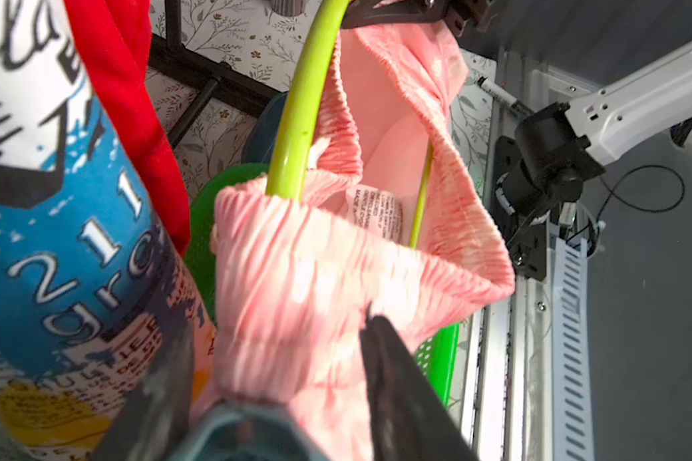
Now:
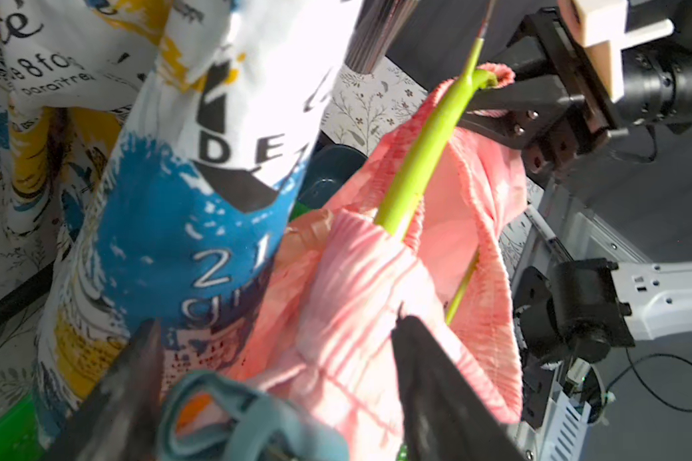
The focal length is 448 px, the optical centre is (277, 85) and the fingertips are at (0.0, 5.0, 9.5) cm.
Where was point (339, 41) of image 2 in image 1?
out of view
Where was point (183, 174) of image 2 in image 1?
out of view
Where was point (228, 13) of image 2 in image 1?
out of view
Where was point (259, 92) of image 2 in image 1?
out of view
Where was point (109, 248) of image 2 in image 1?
out of view
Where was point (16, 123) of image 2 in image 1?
out of view
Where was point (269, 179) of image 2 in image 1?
[27, 161]
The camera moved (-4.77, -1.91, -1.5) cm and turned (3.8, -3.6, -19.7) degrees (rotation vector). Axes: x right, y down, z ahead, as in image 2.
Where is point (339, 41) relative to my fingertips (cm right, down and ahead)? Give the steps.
Same point in image 1: out of view, so can't triangulate
Depth ≈ 9.2 cm
Right of the camera = (x - centre x) · depth / focal length = (339 - 277) · 9.2 / 448 = 1.3 cm
Down from the camera = (y - centre y) · depth / focal length = (41 - 85) · 9.2 / 448 = -0.9 cm
Offset = (right, down, depth) - fingertips = (1.3, -0.9, 9.2) - (0.0, 5.0, 9.5) = (1.3, -5.9, -0.3) cm
If I closed now, would that point be between the fingertips? no
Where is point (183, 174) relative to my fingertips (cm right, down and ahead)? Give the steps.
Same point in image 1: out of view, so can't triangulate
Depth ≈ 11.2 cm
Right of the camera = (x - centre x) · depth / focal length = (183 - 277) · 11.2 / 448 = -2.4 cm
Down from the camera = (y - centre y) · depth / focal length = (174 - 85) · 11.2 / 448 = 2.2 cm
Offset = (right, down, depth) - fingertips = (-2.4, 2.2, 11.2) - (0.0, 5.0, 9.5) = (-2.4, -2.8, 1.7) cm
If I closed now, would that point be between the fingertips? no
